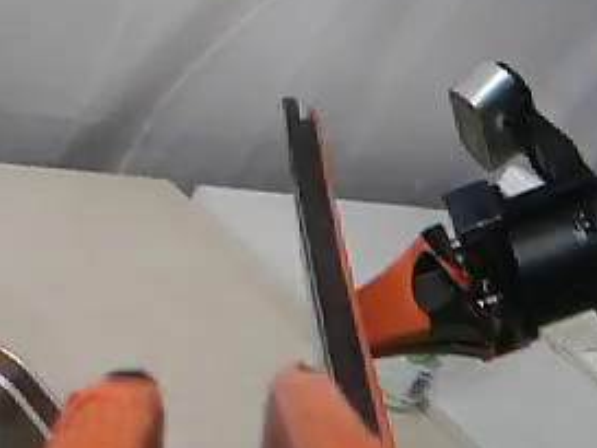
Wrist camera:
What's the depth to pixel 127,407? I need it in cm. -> 10.4 centimetres
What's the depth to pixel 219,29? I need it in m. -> 1.059 metres
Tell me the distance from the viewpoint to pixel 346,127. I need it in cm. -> 130.3 centimetres
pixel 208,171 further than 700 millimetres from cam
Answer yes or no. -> yes
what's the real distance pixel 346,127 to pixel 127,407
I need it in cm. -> 120.9 centimetres
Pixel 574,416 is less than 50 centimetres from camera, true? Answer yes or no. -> no
